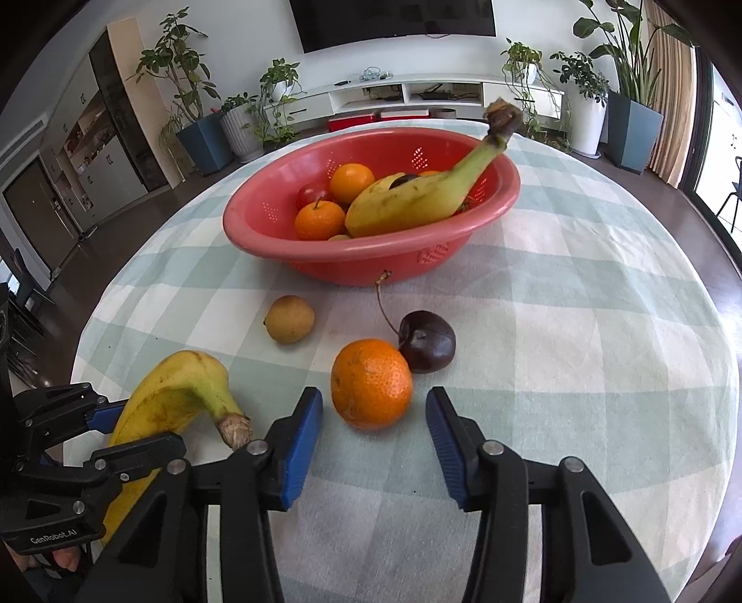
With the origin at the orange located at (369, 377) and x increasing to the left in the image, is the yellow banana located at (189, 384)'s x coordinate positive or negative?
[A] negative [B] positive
B
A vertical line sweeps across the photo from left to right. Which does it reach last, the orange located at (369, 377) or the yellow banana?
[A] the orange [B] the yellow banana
A
